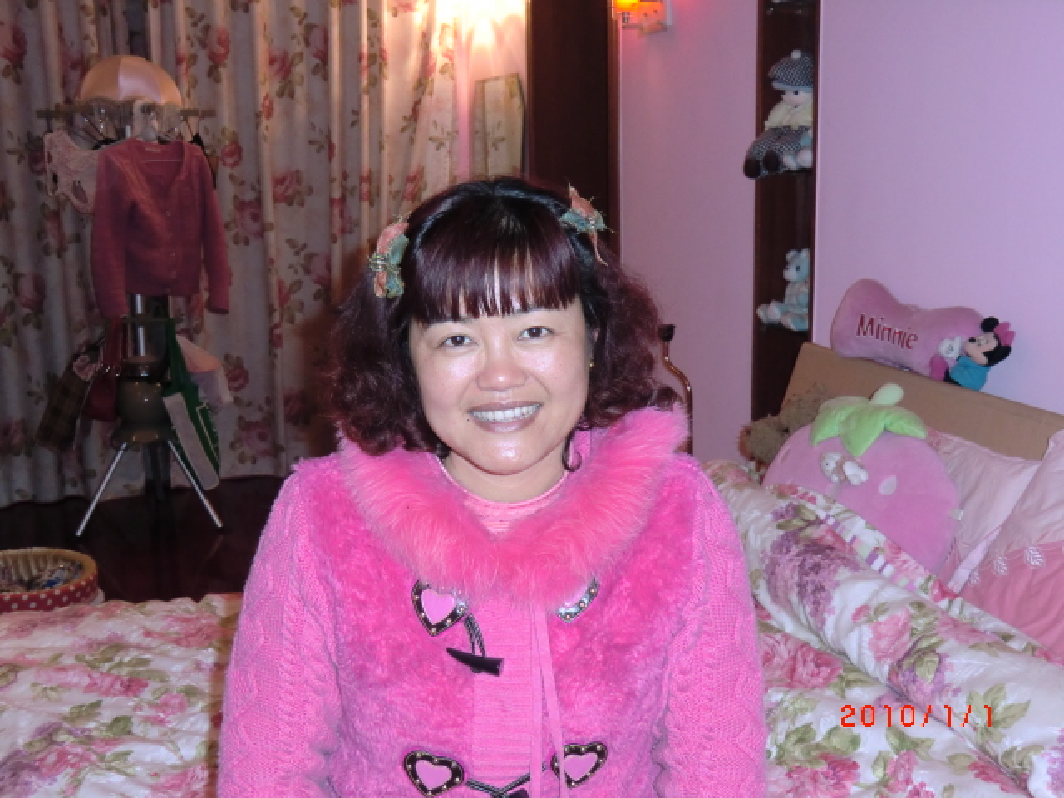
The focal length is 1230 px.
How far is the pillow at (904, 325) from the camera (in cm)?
230.0
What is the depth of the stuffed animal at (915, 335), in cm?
230.0
